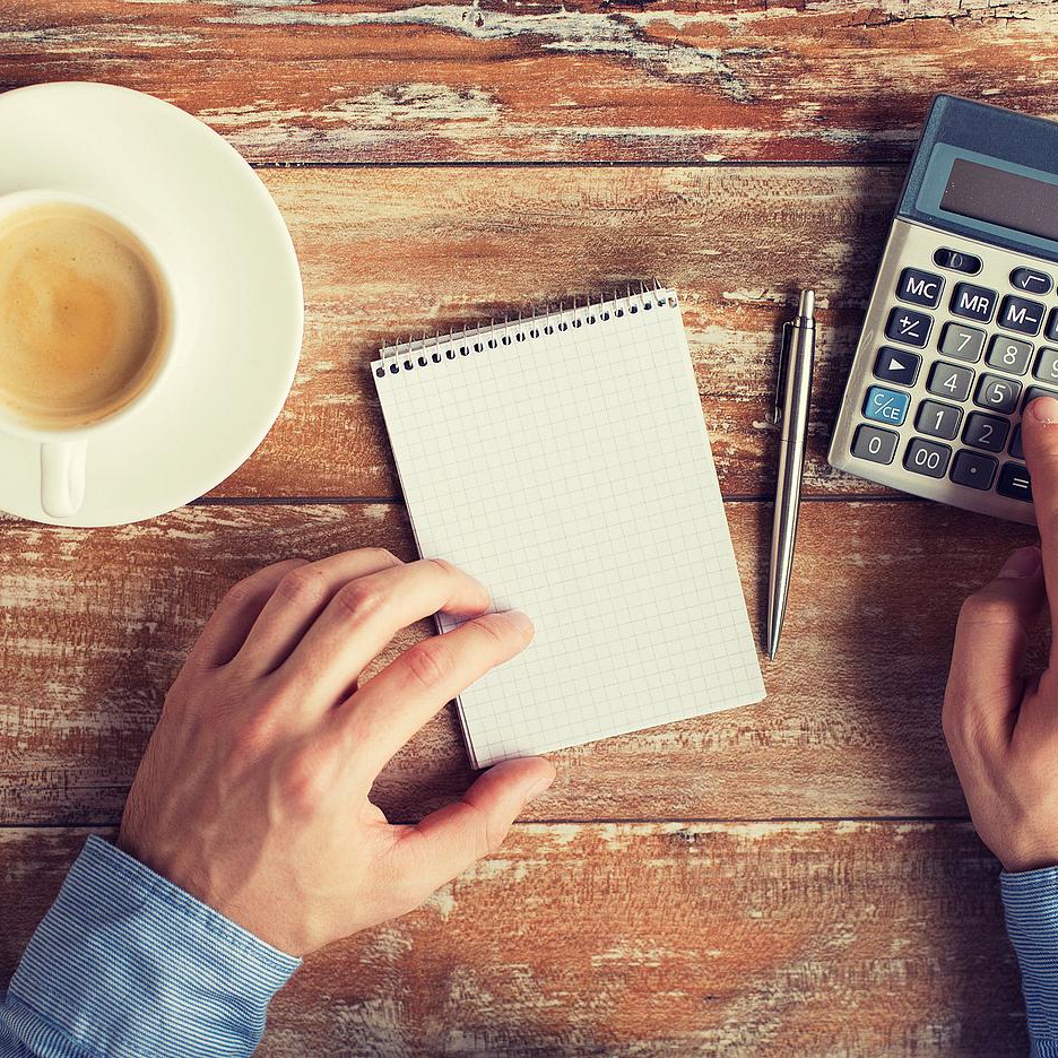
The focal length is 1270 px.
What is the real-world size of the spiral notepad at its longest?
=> 15.9 centimetres
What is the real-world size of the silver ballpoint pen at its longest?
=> 13.4 centimetres
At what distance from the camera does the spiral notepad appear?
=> 47.5 centimetres
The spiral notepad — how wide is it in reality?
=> 11.3 centimetres
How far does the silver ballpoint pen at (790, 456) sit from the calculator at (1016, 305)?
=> 9.6 centimetres
